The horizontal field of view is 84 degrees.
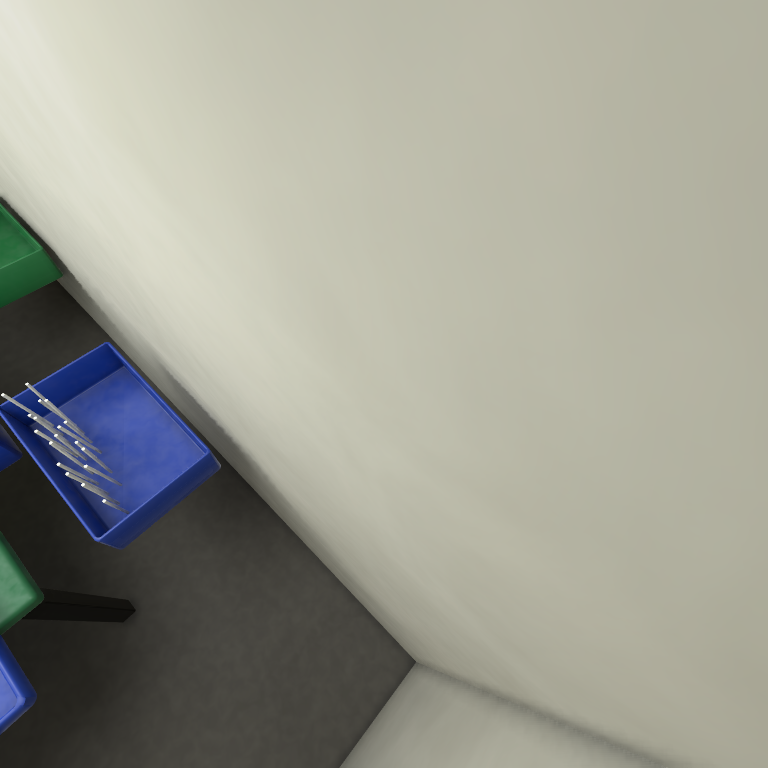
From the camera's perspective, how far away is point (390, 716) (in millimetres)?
1436

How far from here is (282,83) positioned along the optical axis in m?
0.189

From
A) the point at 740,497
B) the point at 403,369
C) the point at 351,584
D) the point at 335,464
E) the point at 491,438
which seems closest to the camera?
the point at 740,497

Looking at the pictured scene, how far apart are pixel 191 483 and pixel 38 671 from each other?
3.880 feet

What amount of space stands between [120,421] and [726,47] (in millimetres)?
1481

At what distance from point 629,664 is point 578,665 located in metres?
0.096

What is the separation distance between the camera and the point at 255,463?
4.080 feet

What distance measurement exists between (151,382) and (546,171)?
243.3 cm

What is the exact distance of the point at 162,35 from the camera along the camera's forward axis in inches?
9.04

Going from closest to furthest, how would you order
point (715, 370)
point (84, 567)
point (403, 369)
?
1. point (715, 370)
2. point (403, 369)
3. point (84, 567)

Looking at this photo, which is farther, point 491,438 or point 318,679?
point 318,679

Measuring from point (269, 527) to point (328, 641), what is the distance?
0.527 metres

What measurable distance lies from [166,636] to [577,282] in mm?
2060

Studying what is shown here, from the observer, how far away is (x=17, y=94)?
0.512m

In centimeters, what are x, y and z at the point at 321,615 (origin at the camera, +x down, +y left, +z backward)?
(95.6, 25.8, -176.2)

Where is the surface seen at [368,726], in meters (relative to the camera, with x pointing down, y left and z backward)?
(1.281, 0.058, -1.596)

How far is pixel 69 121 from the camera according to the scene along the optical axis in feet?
1.434

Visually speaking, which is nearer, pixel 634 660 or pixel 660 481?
pixel 660 481

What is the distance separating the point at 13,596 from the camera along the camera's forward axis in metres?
1.041

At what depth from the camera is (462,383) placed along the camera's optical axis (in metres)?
0.239

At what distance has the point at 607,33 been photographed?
102 mm

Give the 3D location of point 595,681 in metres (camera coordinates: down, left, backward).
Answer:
(0.275, -0.195, -0.394)

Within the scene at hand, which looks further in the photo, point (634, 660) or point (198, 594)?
point (198, 594)
